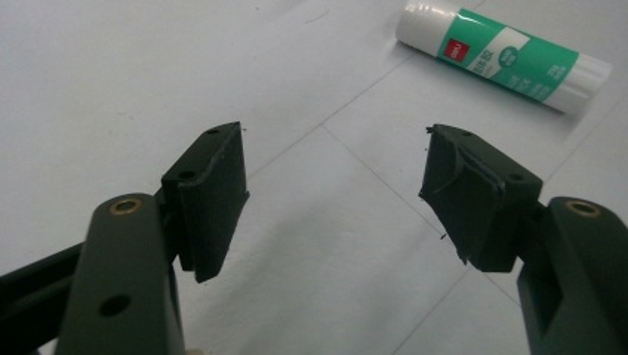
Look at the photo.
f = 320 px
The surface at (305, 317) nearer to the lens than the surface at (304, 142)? Yes
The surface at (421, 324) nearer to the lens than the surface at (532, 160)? Yes
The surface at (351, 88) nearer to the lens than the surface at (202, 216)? No
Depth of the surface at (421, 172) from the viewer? The range from the camera to the surface at (421, 172) is 14.5 cm.
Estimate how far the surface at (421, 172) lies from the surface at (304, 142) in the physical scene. The segment joining the surface at (304, 142) and the surface at (421, 172) has a length of 5.6 cm.
